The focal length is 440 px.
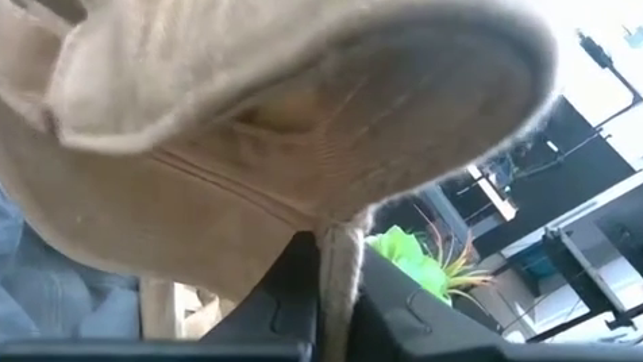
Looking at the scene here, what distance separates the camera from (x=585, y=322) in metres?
3.18

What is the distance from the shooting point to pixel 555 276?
347.3cm

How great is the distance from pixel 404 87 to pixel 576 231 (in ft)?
11.55

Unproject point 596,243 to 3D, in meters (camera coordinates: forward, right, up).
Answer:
(3.080, 1.827, -0.420)

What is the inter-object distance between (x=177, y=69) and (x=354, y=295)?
0.159 ft

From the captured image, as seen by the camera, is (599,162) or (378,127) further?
(599,162)

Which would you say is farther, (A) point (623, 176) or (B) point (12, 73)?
(A) point (623, 176)

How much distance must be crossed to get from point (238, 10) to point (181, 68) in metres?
0.01

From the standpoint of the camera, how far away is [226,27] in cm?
6.1

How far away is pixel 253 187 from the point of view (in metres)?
0.10

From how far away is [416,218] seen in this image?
3028mm

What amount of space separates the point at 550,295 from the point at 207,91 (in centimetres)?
394.8

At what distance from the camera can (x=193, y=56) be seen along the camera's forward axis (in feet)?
0.21

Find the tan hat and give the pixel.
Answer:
(332, 235)

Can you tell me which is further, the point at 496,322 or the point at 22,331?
the point at 496,322

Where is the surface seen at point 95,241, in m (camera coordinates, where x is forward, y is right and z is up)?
(0.117, -0.064, -0.017)

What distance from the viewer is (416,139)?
0.248 feet

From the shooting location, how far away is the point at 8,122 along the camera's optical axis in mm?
98
